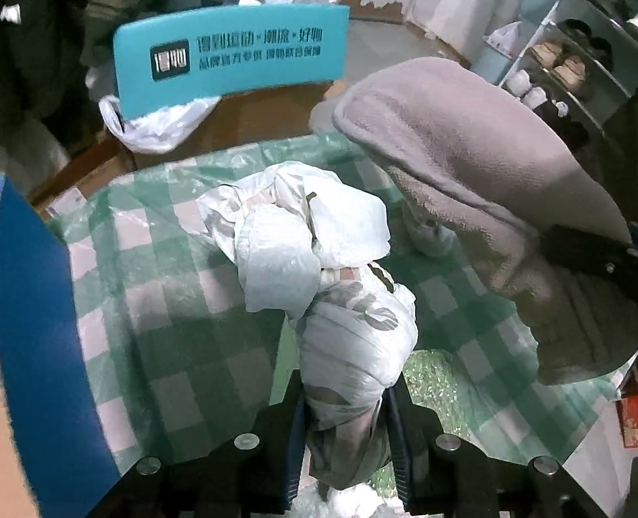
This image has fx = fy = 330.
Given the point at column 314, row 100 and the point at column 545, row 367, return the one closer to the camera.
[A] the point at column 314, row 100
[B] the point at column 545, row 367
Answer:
[B]
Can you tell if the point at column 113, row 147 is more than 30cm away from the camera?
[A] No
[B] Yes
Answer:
[B]
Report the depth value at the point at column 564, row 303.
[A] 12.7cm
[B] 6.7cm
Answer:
[A]
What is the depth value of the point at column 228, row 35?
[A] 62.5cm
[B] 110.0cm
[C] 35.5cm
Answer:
[C]
